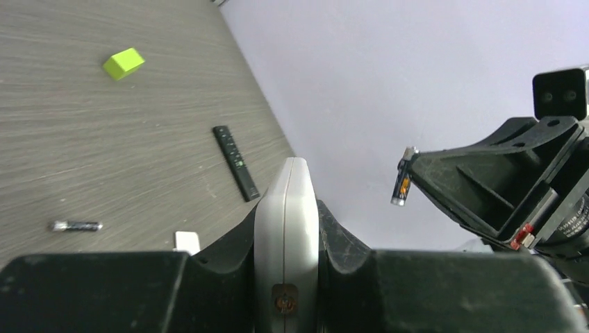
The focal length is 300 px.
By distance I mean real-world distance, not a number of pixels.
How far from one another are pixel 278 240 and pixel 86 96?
400 mm

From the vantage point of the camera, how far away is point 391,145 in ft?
2.506

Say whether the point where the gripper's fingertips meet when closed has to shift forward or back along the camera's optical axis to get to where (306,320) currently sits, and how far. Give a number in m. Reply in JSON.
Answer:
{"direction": "back", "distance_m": 0.073}

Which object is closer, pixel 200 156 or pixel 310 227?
pixel 310 227

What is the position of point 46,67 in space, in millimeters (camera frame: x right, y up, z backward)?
(-284, 114, -340)

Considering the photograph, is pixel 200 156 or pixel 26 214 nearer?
pixel 26 214

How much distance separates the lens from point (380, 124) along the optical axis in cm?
76.3

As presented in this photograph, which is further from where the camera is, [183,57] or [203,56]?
[203,56]

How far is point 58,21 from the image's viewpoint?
1.240ft

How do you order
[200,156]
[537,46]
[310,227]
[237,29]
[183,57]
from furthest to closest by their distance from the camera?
[237,29] > [537,46] > [183,57] > [200,156] > [310,227]

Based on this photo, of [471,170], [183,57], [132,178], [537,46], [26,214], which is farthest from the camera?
[537,46]

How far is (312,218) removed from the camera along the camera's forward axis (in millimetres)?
79

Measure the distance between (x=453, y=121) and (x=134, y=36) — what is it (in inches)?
27.00

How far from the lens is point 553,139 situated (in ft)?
0.679

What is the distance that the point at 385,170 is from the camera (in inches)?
30.66

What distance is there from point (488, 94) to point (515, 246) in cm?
60.0

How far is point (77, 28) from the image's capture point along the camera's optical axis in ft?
1.301

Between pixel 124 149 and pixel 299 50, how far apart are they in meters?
0.551

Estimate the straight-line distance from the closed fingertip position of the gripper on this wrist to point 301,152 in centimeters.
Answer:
69.3

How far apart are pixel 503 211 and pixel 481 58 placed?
595 mm

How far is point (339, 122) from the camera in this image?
793 mm

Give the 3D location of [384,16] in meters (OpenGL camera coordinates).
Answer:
(0.215, 0.362, -0.712)

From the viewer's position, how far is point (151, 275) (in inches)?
1.28

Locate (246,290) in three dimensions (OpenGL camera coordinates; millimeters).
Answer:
(-8, -21, -52)

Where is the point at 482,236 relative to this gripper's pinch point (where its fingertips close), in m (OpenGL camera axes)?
(0.140, -0.032, -0.066)

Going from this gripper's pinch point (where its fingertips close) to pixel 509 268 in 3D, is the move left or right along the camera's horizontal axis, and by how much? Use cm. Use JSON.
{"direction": "right", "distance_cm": 2.7}

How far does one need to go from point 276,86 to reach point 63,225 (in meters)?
0.636
